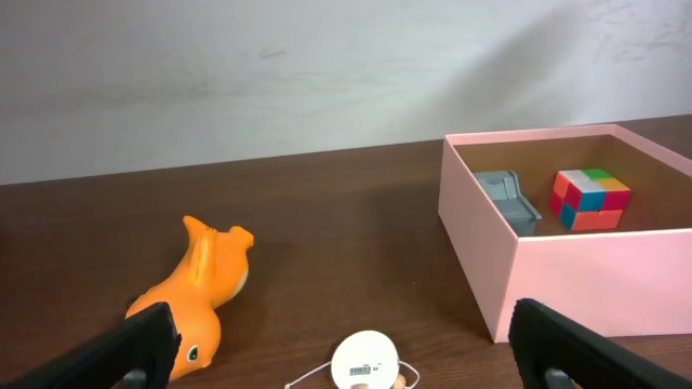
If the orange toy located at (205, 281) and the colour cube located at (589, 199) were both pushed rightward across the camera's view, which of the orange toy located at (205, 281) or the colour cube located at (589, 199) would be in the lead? the colour cube
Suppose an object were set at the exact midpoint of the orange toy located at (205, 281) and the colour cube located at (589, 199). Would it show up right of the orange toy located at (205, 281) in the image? yes
